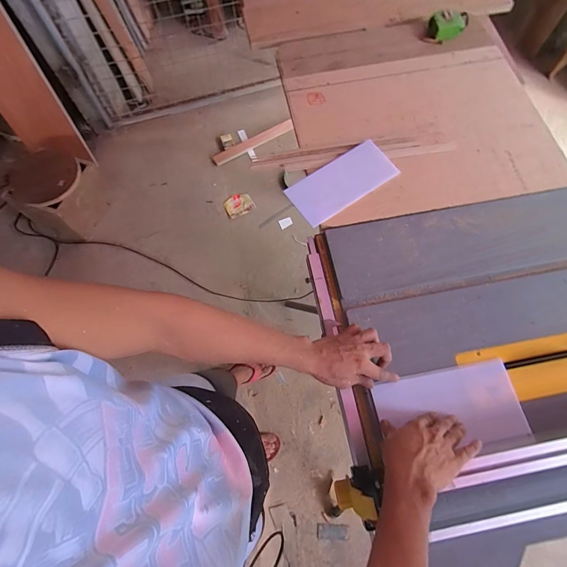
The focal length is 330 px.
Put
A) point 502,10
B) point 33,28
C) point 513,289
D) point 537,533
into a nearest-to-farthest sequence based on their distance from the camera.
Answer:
1. point 537,533
2. point 513,289
3. point 502,10
4. point 33,28

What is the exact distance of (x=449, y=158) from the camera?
73.6 cm

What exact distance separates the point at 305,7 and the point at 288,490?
1626 mm

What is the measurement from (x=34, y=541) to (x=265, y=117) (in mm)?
2021

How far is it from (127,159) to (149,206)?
307mm

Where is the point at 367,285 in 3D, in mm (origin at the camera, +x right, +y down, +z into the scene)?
(161, 3, 638)

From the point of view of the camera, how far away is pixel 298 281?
5.121 feet

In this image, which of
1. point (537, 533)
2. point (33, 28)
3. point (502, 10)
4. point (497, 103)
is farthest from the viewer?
point (33, 28)

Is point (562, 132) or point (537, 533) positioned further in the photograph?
point (562, 132)

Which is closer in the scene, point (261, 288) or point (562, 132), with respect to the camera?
point (261, 288)

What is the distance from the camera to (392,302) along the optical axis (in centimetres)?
62.7

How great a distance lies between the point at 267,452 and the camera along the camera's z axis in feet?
4.292

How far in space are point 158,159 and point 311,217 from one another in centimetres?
138.9

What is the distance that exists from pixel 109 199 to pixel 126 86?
53.5cm

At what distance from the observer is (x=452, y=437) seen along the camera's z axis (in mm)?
486

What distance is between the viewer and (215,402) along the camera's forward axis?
50.2 centimetres

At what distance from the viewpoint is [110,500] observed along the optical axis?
223mm

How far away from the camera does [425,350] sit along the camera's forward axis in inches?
23.50

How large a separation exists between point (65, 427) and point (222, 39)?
2440 mm

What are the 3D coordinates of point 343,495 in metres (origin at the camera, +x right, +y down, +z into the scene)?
(0.102, 0.361, 0.568)

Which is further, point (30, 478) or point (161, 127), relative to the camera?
point (161, 127)

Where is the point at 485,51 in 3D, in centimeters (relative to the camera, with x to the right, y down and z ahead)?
(51.8, -59.5, 85.5)

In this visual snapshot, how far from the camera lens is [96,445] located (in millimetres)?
220
